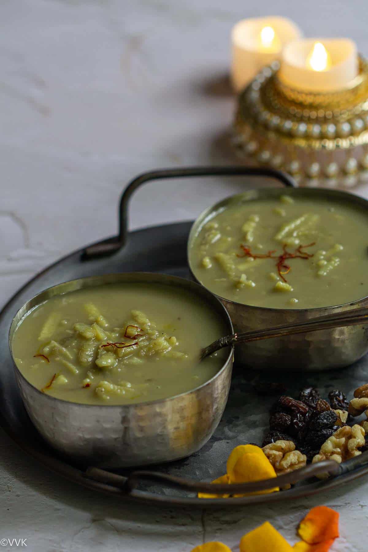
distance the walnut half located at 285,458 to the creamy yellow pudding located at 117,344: 10 centimetres
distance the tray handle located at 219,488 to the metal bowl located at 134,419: 5 centimetres
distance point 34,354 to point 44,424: 4 centimetres
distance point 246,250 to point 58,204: 22 centimetres
